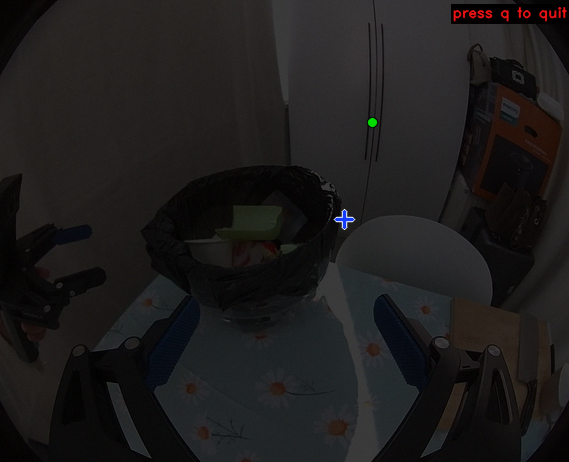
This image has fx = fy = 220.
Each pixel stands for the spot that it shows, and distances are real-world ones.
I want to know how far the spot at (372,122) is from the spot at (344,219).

Estimated: 68.2 cm.

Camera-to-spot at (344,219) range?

I'd say 144.3 cm.

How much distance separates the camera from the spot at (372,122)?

The depth is 96.5 cm.

